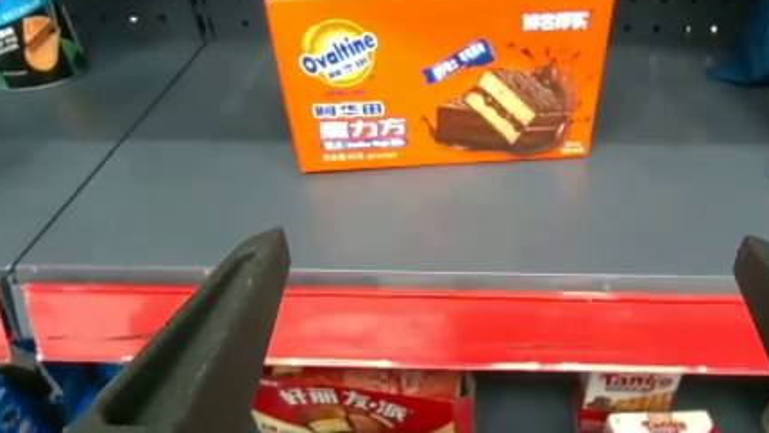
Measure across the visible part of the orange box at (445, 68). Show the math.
True size ~ 18.1 cm
Edges: (279, 73), (603, 65)
Size in the image = sqrt((603 - 279)**2 + (73 - 65)**2) = 324 px
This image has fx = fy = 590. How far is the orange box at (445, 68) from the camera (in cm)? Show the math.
Depth = focal length * true size / size in the image = 590 * 18.1 / 324 = 33.0 cm
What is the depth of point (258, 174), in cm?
35.6
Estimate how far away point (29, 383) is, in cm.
65.8
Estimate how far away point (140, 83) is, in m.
0.441
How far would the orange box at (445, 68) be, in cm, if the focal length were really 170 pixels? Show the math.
Depth = focal length * true size / size in the image = 170 * 18.1 / 324 = 9.5 cm
